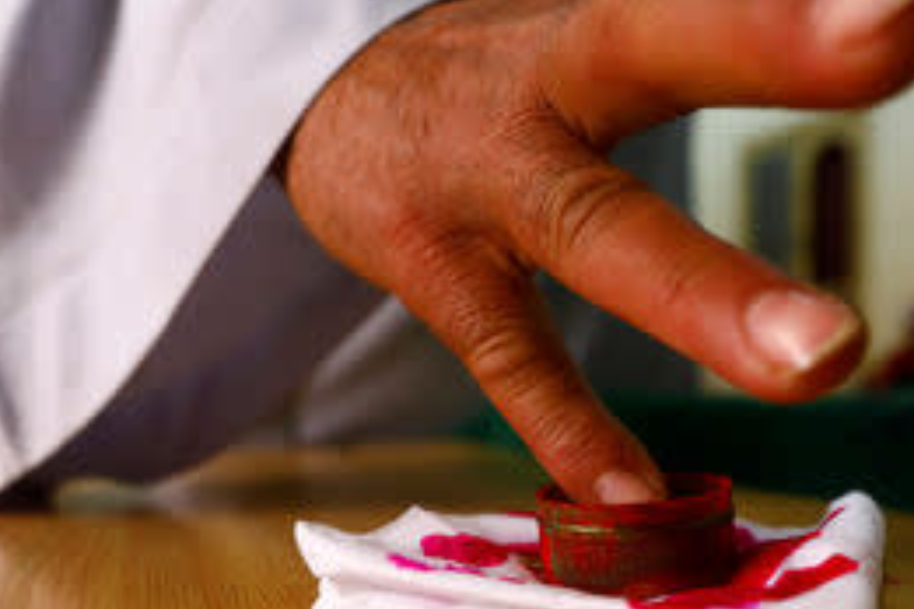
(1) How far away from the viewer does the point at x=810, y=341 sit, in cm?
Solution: Close to 23.5 cm.
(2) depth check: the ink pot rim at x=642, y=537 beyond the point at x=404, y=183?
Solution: no
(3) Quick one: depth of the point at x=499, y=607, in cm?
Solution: The point at x=499, y=607 sits about 26.8 cm away.
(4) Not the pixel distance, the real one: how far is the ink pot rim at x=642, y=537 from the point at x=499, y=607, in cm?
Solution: approx 3.2 cm
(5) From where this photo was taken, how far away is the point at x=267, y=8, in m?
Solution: 0.393 m from the camera.
